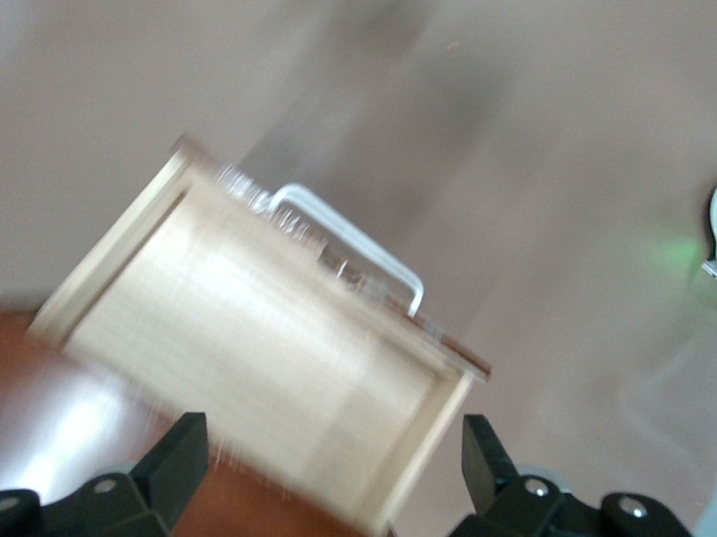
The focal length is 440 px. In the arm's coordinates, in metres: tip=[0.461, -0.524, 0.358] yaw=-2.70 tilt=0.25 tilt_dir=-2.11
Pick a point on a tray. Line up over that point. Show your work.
Tray: pixel (258, 324)
Where the gripper would land: (296, 354)
Offset right in the image ≈ -0.034 m
Offset up in the image ≈ 0.028 m
Image right, in the arm's axes = (cos(yaw), sin(yaw)) = (cos(-2.70), sin(-2.70)) = (-0.904, -0.427)
Image up, in the arm's axes = (-sin(yaw), cos(yaw)) = (0.427, -0.904)
Move = offset right × image right + offset up × image up = -0.034 × (-0.904, -0.427) + 0.028 × (0.427, -0.904) = (0.043, -0.011) m
Goal = tip + move = (0.461, -0.524) + (0.043, -0.011) = (0.504, -0.535) m
Distance to move = √(0.043² + (-0.011)²) = 0.044 m
Lined up before moving (within 0.02 m)? 0.044 ≥ 0.02, so no
